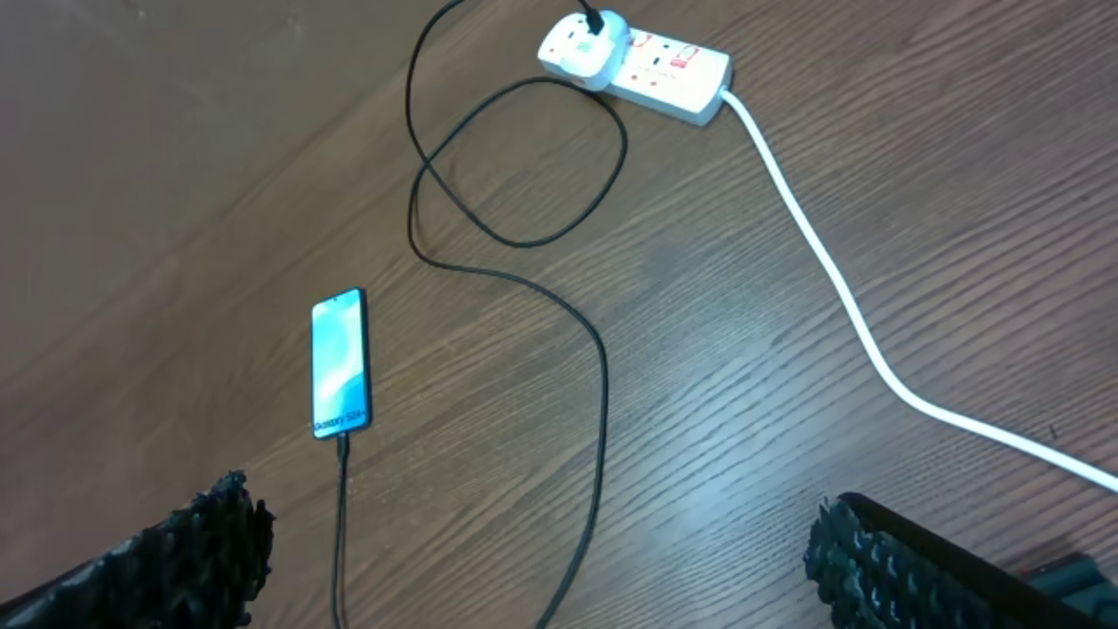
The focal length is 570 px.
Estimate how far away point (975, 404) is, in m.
0.378
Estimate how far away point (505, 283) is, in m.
0.564
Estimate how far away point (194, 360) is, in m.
0.733
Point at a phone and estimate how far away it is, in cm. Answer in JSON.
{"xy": [339, 317], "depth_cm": 63.4}
